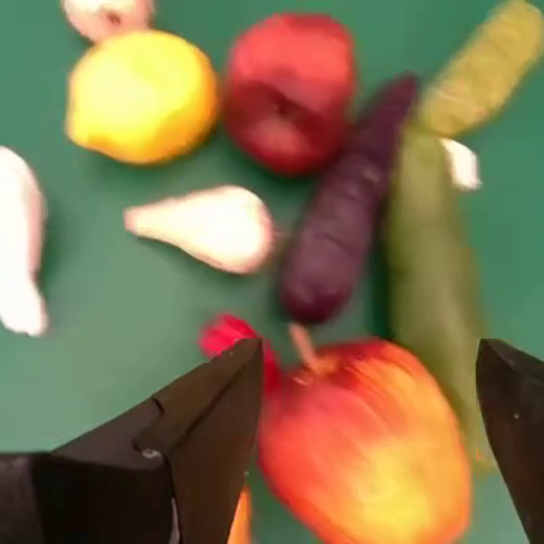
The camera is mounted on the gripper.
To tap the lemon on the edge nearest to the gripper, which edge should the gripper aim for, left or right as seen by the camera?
Right.
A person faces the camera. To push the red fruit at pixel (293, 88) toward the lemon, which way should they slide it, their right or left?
Right.
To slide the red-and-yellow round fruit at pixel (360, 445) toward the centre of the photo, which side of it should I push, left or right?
Right.
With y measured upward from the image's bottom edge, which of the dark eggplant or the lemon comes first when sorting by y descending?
The lemon.
